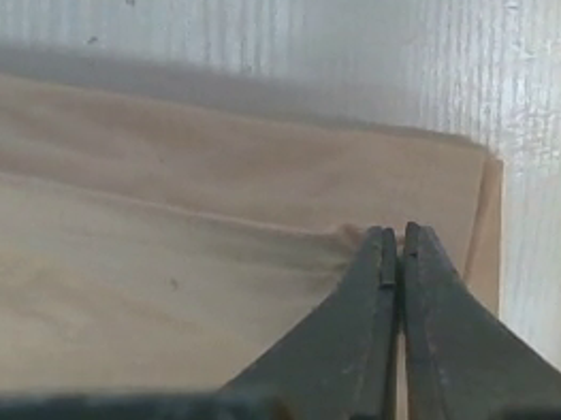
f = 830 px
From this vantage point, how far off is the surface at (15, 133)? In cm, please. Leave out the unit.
26.8

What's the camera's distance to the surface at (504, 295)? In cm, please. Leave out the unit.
26.8

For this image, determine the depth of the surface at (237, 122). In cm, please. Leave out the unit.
26.1

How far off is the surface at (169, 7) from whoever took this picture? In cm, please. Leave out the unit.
25.5

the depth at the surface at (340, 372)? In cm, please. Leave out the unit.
8.6

